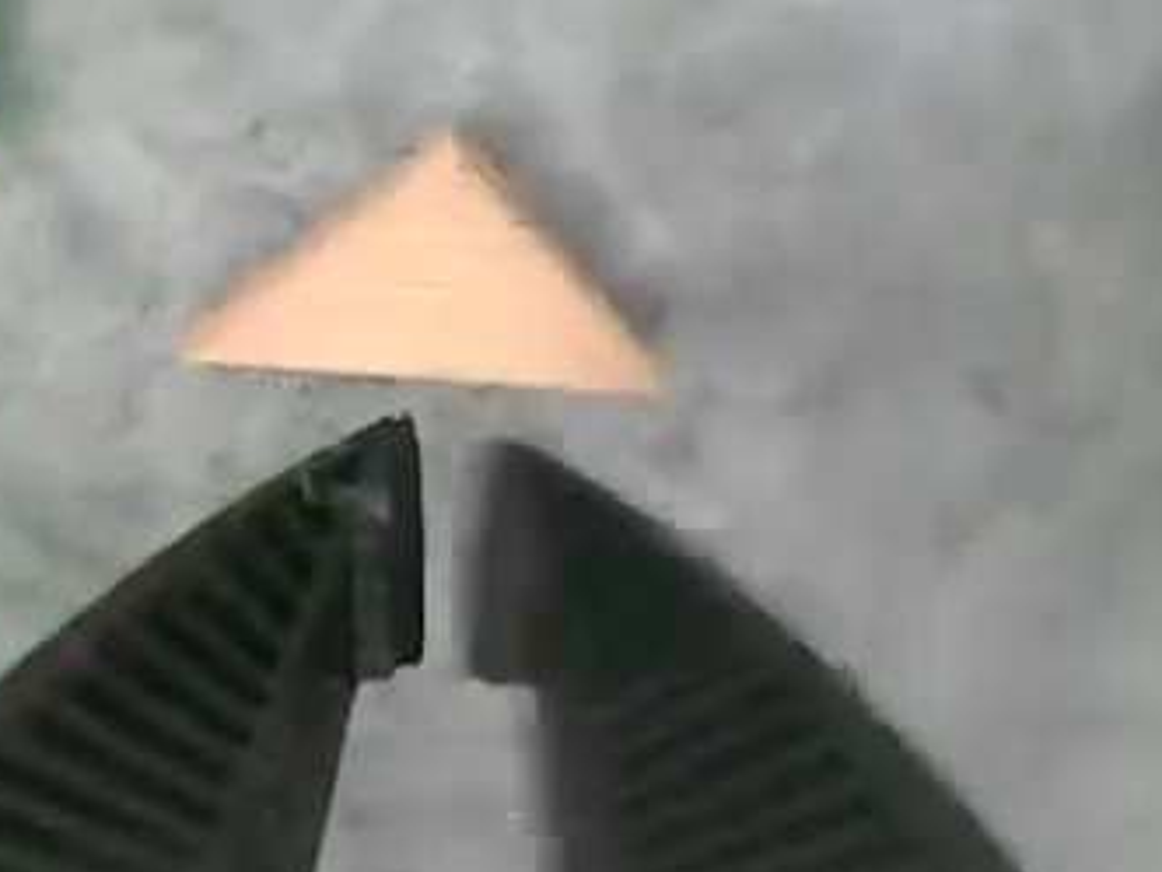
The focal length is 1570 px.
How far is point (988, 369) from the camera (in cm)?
16.9
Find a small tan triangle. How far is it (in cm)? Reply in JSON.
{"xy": [432, 281], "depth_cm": 15.4}
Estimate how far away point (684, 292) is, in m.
0.16
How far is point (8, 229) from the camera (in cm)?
15.5
